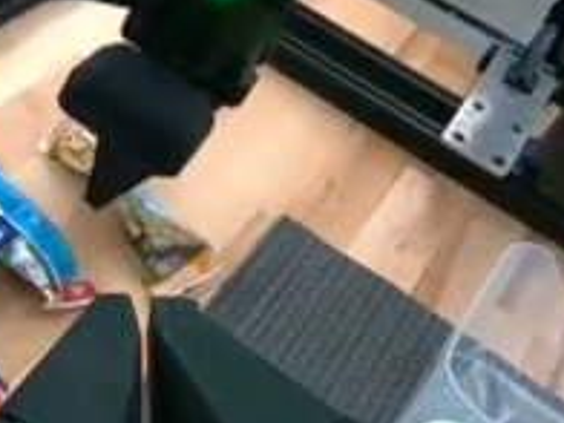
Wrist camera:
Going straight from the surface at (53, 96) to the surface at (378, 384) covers 258 mm.
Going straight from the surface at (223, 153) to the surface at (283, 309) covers 123 mm.
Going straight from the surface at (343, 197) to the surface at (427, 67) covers 200 mm.
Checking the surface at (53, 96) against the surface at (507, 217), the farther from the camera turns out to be the surface at (507, 217).
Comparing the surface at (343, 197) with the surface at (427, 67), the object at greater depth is the surface at (427, 67).
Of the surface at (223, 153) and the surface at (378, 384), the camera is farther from the surface at (223, 153).
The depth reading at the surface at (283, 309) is 534 mm.
